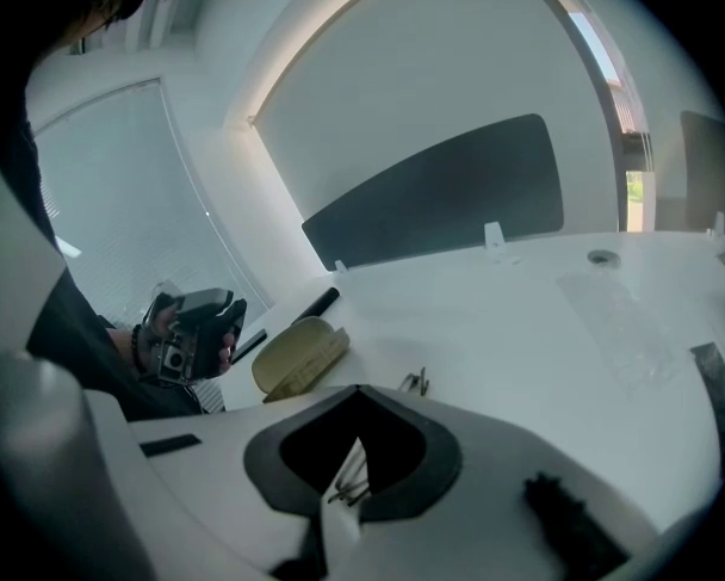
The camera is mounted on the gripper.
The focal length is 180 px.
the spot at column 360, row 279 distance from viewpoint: 22.3 in
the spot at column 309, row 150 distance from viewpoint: 26.2 in
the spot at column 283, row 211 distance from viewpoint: 35.5 in
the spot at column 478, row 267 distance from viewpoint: 12.9 in
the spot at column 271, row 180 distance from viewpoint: 33.3 in
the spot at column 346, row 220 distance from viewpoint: 22.3 in
